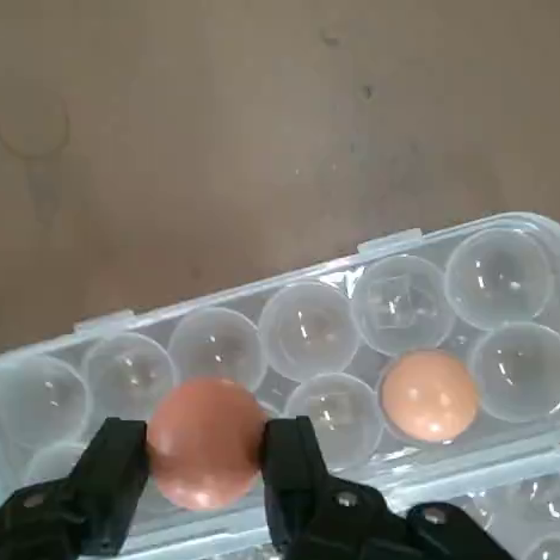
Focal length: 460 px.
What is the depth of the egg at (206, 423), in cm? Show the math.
Physical span ≈ 3.6 cm
Endpoints: (194, 508), (213, 377)
Apparent span = √((213 − 194)² + (508 − 377)²) = 132 px
Distance from the camera = focal length × physical span ÷ apparent span = 460 × 3.6 ÷ 132 = 12.5 cm
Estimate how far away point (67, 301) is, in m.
0.263
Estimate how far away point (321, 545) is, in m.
0.082
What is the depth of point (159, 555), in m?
0.234
